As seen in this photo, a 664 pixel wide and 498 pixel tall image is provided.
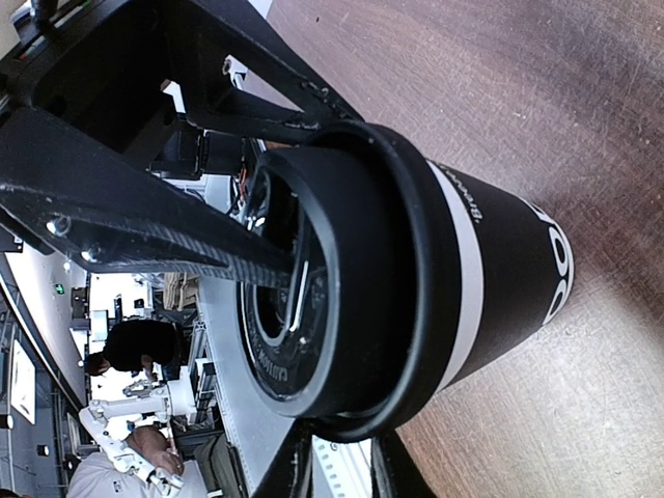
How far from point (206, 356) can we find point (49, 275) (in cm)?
370.5

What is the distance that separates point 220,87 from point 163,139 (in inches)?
1.27

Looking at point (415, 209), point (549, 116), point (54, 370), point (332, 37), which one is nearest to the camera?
point (415, 209)

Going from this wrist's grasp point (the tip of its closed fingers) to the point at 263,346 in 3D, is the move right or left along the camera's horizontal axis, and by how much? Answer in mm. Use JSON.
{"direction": "left", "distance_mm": 22}

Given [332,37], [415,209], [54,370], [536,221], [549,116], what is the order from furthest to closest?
[54,370] > [332,37] > [549,116] > [536,221] > [415,209]

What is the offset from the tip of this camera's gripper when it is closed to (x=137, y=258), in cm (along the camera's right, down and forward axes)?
(-6.0, -5.1, 0.0)

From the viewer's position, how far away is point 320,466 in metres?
0.32

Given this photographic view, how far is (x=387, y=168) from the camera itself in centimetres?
7.5

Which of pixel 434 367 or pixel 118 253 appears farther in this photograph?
pixel 118 253

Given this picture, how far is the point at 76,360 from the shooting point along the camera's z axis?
3.54m

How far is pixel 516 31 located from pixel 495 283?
0.15m

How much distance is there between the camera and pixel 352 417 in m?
0.08

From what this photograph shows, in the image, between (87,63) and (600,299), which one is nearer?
(87,63)

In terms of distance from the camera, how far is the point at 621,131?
0.11 metres

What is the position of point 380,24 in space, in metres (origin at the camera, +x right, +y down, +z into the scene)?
(0.034, -0.177, 0.242)

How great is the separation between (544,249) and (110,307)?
3.95 metres

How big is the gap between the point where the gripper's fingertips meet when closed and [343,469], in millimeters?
246

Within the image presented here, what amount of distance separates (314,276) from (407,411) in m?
0.04

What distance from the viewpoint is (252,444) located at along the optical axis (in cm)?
51.7

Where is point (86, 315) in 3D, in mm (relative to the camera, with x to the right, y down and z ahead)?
(-2688, 744, 3072)

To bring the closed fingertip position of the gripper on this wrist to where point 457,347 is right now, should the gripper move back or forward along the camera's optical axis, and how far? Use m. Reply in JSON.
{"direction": "back", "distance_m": 0.024}

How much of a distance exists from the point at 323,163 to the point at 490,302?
49 mm

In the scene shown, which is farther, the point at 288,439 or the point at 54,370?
the point at 54,370

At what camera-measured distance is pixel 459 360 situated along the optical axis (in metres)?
0.07

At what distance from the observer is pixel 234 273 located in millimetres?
84

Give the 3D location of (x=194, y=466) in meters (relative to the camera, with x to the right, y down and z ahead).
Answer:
(-0.416, 0.641, 0.832)

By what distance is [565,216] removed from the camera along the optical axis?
0.446ft
